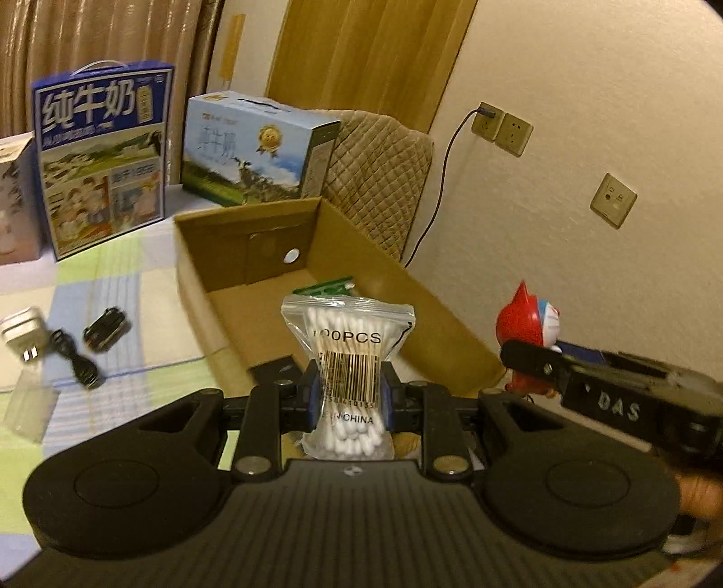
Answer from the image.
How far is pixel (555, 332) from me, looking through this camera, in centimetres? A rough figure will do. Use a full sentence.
Measured from the camera, pixel (555, 332) is 19 centimetres away.
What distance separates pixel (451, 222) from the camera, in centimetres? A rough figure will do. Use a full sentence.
Pixel (451, 222) lies at roughly 91 centimetres from the camera.
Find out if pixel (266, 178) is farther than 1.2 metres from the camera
no
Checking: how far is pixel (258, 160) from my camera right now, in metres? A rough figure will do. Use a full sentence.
Along the camera's viewing axis, pixel (258, 160) is 0.54 metres out.
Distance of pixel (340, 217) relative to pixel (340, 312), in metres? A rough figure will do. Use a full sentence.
The direct distance between pixel (340, 312) and pixel (340, 217) works out to 0.30 metres.
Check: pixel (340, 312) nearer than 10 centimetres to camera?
no
